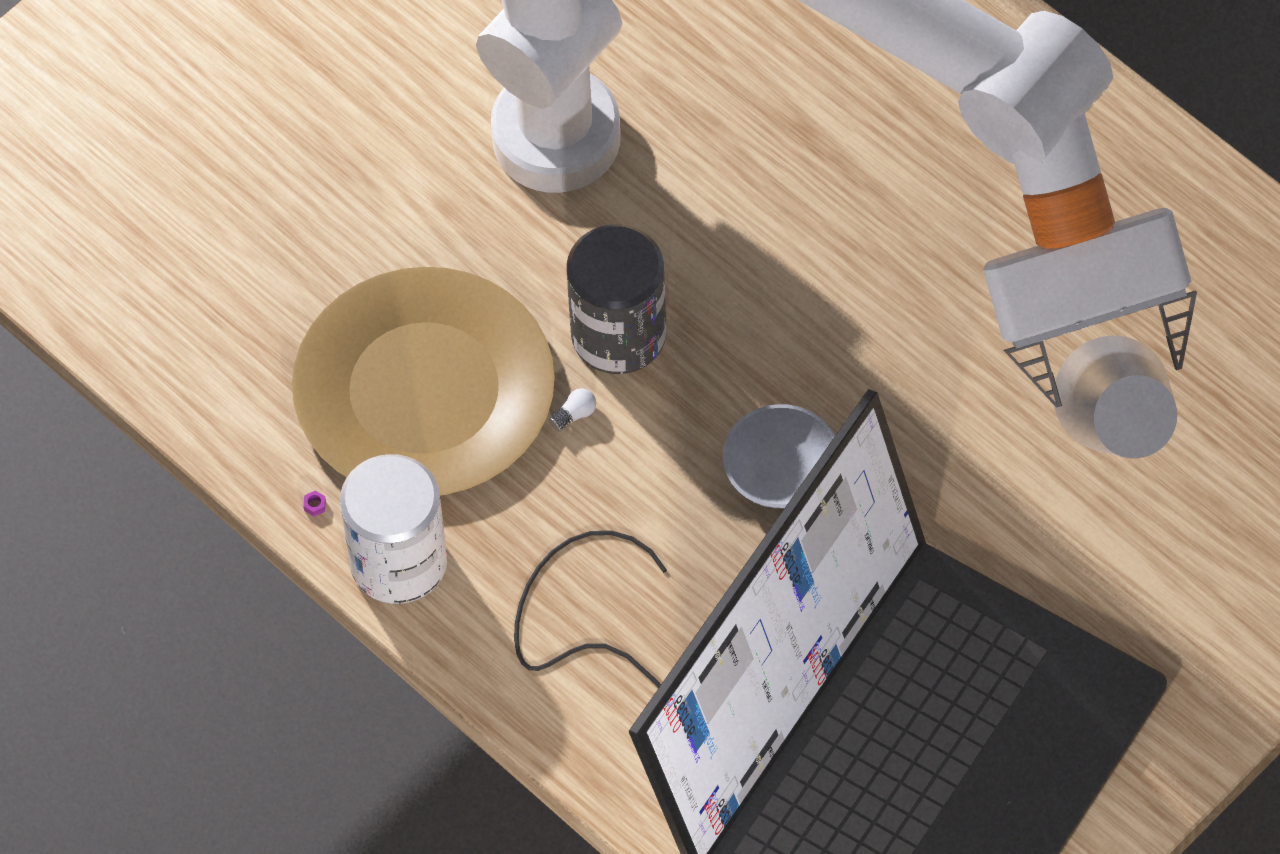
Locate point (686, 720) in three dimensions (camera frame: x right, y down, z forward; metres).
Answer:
(0.033, 0.209, 3.768)

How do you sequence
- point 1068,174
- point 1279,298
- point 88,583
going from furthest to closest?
point 88,583, point 1279,298, point 1068,174

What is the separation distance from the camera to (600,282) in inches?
157.30

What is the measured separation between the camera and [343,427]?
4.06m

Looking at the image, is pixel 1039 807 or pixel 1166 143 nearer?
pixel 1039 807

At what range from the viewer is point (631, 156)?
4.18 metres

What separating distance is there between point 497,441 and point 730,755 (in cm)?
35.0

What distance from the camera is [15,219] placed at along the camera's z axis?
13.652 ft

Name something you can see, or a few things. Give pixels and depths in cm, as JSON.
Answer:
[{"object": "bulb", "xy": [574, 409], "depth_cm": 404.8}]

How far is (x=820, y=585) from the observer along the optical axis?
3.87m

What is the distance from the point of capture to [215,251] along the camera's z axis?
13.593 ft

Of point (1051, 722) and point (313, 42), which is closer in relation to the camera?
point (1051, 722)

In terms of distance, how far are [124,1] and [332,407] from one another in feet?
1.38

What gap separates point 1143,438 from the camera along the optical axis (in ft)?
12.54

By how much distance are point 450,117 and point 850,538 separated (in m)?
0.55

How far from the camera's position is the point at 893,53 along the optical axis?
3801 millimetres

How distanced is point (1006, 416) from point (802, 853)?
1.323 feet

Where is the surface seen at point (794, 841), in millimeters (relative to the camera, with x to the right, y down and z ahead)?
(113, 304, 3880)
